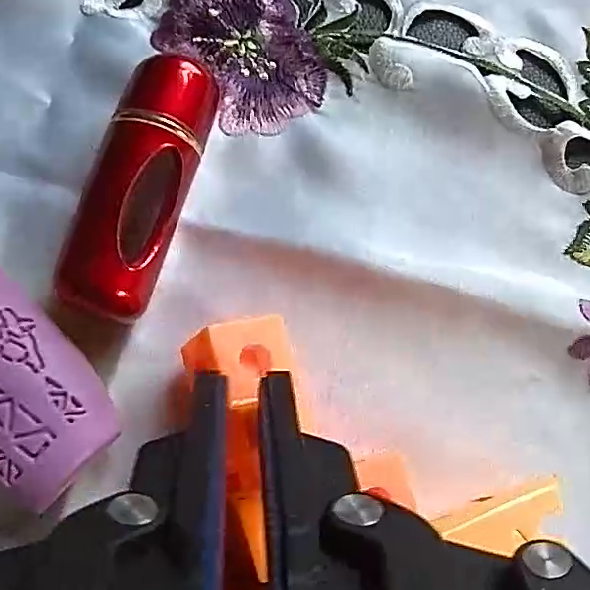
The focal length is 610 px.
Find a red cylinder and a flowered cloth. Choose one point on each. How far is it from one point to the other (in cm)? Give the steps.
Red cylinder: pixel (145, 168), depth ~ 15.0 cm
Flowered cloth: pixel (564, 190), depth ~ 16.9 cm
Difference in the image plane ~ 12.4 cm
Depth difference = 16.9 - 15.0 = 1.9 cm
Total distance = sqrt(difference in the image plane**2 + depth difference**2) = sqrt(12.4**2 + 1.9**2) = 12.5 cm
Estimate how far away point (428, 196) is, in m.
0.168
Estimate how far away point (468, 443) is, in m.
0.145
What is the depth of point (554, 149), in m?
0.174
